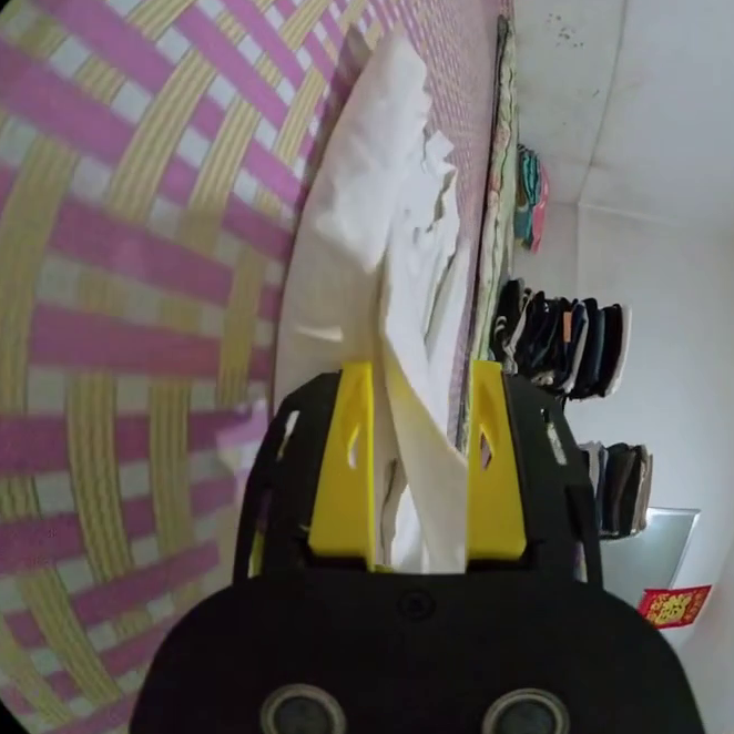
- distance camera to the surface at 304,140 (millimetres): 125
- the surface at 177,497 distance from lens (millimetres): 95
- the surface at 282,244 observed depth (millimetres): 130
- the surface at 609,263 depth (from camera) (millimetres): 1512
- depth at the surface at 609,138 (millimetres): 988
